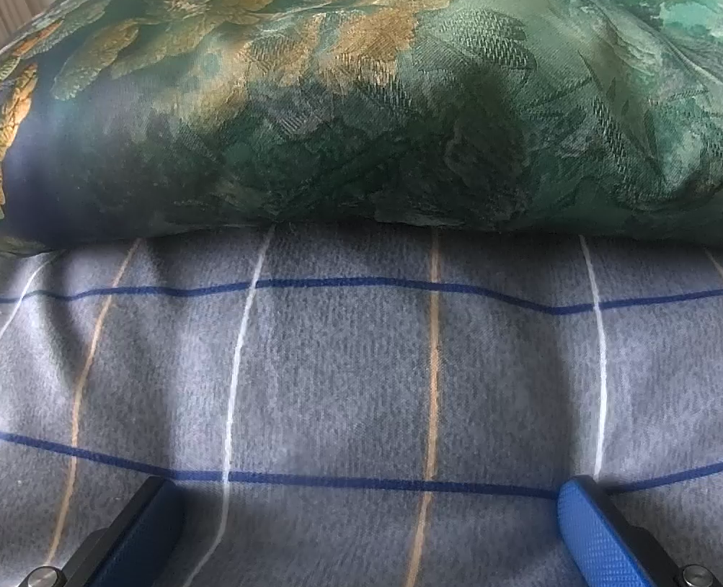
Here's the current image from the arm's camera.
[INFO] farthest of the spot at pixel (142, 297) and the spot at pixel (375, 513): The spot at pixel (142, 297)
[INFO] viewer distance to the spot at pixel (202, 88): 9.7 centimeters
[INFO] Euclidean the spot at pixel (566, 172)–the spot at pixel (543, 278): 4.2 centimeters
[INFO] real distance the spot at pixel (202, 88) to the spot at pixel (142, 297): 7.2 centimeters
